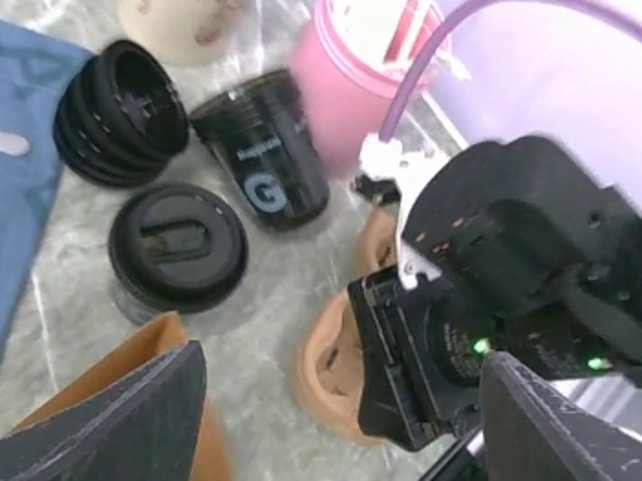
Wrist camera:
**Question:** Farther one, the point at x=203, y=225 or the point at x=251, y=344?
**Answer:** the point at x=251, y=344

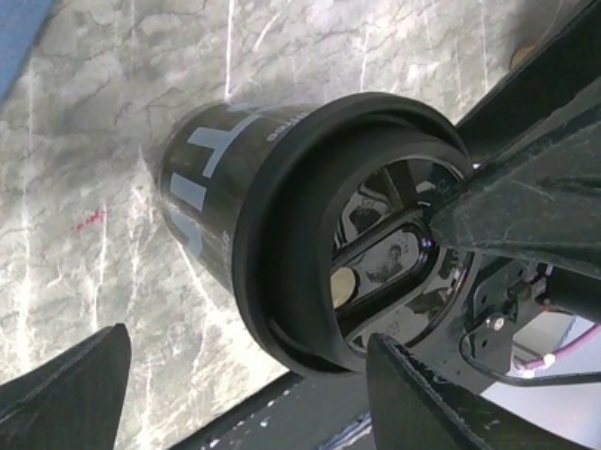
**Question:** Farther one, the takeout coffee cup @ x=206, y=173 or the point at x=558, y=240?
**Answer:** the takeout coffee cup @ x=206, y=173

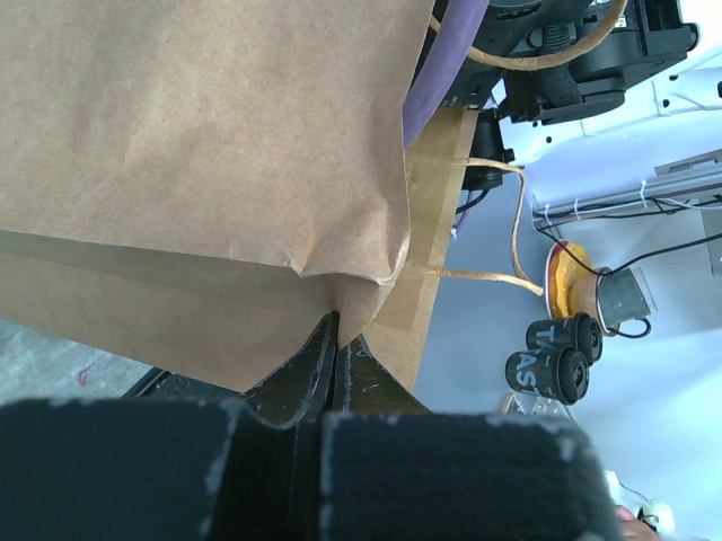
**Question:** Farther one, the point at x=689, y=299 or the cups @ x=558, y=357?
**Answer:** the point at x=689, y=299

